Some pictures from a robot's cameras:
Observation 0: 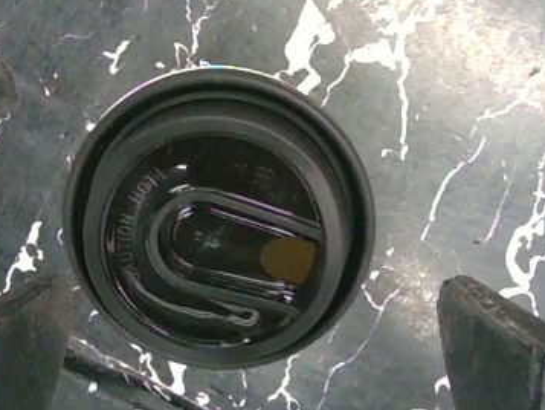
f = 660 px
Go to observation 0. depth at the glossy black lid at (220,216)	176 millimeters
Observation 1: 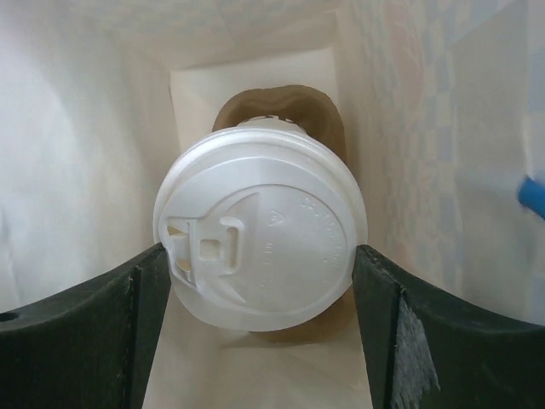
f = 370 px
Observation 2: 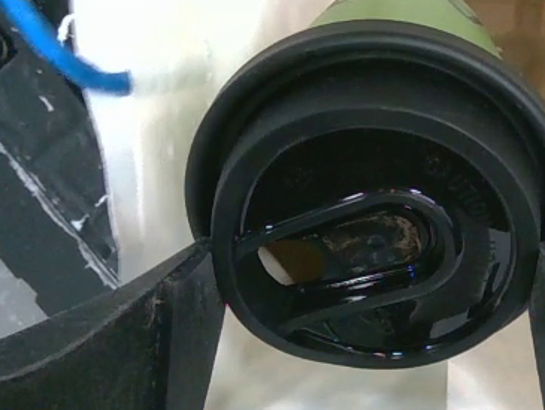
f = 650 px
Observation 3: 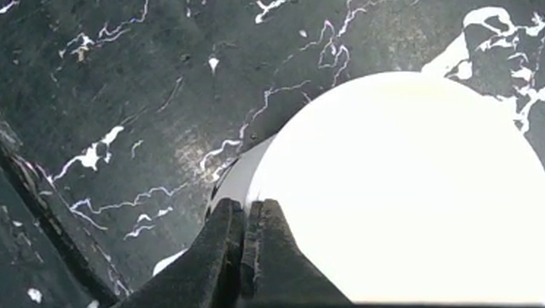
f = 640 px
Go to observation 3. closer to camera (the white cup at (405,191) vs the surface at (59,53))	The white cup at (405,191)
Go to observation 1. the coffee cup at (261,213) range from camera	137 millimeters
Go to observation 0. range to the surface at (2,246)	319 millimeters
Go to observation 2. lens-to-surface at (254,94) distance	139 millimeters
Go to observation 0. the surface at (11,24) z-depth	294 millimeters
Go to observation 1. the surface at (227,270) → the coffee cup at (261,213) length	28 millimeters
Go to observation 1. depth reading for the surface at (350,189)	140 millimeters
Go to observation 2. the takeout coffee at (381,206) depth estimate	134 millimeters
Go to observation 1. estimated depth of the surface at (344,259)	144 millimeters
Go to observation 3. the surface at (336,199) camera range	206 millimeters
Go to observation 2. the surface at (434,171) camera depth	129 millimeters
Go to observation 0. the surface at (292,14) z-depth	286 millimeters
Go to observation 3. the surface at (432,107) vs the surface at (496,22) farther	The surface at (496,22)
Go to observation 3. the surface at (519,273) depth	172 millimeters
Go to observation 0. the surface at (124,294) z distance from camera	185 millimeters
